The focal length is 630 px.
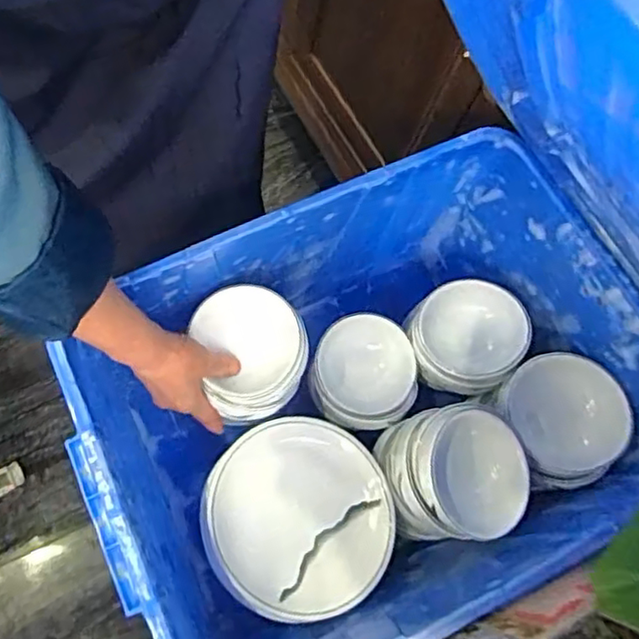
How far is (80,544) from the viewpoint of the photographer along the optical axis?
100.9 cm

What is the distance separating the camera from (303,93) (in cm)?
105.9

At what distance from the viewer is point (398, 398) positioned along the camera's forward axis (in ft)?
2.306

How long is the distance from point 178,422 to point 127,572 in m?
0.274

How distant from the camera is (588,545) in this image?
536 millimetres

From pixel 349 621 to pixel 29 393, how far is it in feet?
2.277

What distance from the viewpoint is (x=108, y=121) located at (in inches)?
22.58

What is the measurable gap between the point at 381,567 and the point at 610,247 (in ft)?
1.165

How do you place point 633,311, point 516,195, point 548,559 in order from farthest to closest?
point 516,195 → point 633,311 → point 548,559

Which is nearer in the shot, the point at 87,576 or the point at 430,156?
the point at 430,156

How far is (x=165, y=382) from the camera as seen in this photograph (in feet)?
1.801

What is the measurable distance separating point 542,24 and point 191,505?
1.997ft

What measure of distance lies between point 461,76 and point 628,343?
0.319 metres

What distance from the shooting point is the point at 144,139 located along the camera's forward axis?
601mm

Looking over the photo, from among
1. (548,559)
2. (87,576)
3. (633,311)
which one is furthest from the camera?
(87,576)

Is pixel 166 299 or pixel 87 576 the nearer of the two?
pixel 166 299

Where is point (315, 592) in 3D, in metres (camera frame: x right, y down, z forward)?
(-0.008, 0.245, 0.613)

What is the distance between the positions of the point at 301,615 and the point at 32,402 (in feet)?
2.129

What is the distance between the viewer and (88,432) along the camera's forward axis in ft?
1.605

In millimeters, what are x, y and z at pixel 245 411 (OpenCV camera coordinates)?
(-74, 87, 622)

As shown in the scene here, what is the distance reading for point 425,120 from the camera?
2.594 ft

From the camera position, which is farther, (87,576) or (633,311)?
(87,576)

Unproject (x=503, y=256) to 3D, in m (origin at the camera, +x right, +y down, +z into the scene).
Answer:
(0.194, -0.072, 0.717)
